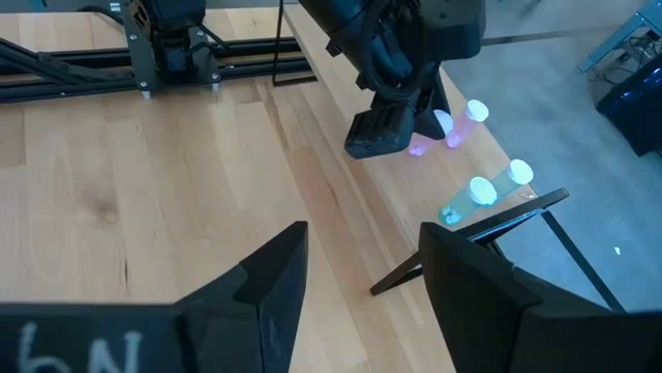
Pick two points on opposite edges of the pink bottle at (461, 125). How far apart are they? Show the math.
True size ≈ 6.0 cm
Opposite edges: (446, 141), (483, 104)
Apparent size = sqrt((483 - 446)^2 + (141 - 104)^2) = 52 px
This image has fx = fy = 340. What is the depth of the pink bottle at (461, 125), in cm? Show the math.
Depth = focal length * true size / apparent size = 340 * 6.0 / 52 = 39.2 cm
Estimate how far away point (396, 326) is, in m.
0.44
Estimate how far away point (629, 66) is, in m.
2.79
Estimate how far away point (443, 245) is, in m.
0.09
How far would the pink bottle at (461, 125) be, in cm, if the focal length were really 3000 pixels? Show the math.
Depth = focal length * true size / apparent size = 3000 * 6.0 / 52 = 346.2 cm
